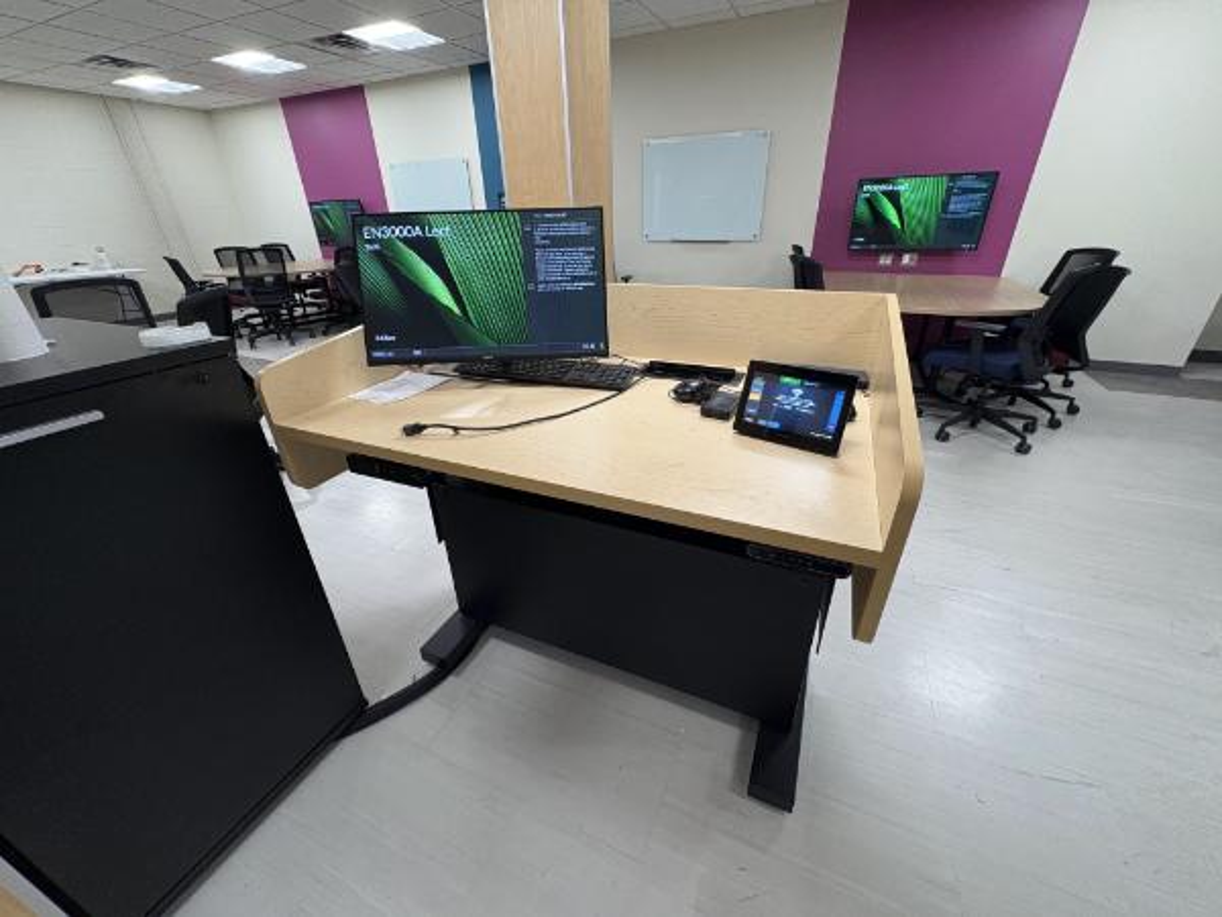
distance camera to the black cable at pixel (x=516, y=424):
1.10 meters
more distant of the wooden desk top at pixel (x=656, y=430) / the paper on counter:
The paper on counter
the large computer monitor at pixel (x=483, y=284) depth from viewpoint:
1.25 meters
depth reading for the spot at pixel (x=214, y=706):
1.03 meters
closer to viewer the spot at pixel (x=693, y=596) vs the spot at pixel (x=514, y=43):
The spot at pixel (x=693, y=596)
